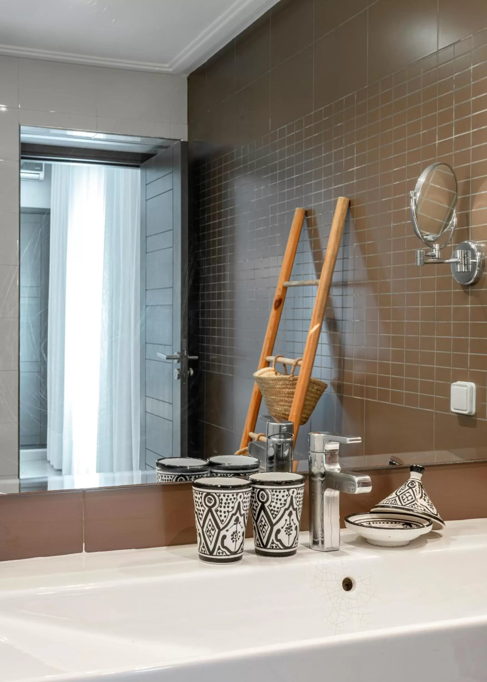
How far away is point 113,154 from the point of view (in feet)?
4.16

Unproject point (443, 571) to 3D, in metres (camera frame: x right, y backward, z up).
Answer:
(0.34, -1.15, -0.40)

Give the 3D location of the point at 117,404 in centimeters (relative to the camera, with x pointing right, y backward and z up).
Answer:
(-24, -126, -12)

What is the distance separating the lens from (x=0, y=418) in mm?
1198

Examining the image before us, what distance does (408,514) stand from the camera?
4.14 feet

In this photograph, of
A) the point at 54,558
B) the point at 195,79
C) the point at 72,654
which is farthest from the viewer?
the point at 195,79

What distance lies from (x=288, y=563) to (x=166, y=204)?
2.31ft

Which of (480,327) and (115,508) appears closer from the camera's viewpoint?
(115,508)

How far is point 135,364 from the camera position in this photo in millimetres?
1284

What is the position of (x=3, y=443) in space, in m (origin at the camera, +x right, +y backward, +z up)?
(-0.43, -1.20, -0.18)

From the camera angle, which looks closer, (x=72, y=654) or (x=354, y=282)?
(x=72, y=654)

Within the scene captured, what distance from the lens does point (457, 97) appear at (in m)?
1.48

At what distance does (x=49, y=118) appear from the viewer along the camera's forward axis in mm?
1230

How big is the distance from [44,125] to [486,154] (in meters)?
0.93

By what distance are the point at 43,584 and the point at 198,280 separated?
637 millimetres

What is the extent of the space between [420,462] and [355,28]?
3.25 feet

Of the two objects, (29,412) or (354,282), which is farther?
(354,282)

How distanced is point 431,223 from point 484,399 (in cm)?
41

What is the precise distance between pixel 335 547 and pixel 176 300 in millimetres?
550

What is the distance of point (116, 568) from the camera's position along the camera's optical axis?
106 cm

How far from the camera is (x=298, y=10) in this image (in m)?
1.47

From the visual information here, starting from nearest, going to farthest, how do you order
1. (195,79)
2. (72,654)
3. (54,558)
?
(72,654)
(54,558)
(195,79)

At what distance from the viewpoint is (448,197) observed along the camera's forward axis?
1500mm
